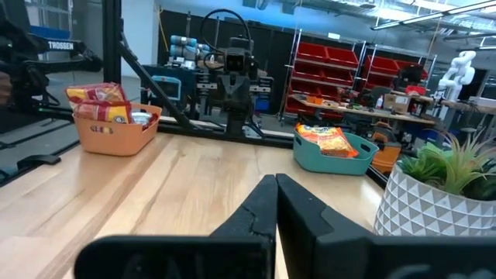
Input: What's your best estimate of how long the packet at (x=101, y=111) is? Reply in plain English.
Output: In real life, the packet at (x=101, y=111) is about 104 mm long.
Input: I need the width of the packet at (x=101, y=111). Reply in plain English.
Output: For the packet at (x=101, y=111), the width is 39 mm.
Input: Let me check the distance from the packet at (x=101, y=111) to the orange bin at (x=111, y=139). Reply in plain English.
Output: The distance of the packet at (x=101, y=111) from the orange bin at (x=111, y=139) is about 64 mm.
